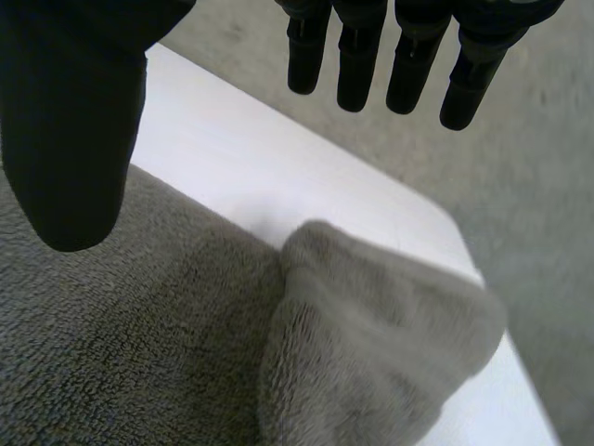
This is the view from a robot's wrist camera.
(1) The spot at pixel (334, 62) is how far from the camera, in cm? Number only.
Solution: 53.5
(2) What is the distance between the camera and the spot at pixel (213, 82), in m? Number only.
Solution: 0.518
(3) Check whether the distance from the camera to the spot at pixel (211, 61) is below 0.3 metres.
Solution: No
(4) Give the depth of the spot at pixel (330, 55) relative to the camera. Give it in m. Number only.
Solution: 0.530
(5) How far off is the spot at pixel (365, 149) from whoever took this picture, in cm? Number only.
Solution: 59.1
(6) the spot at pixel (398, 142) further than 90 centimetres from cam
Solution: No
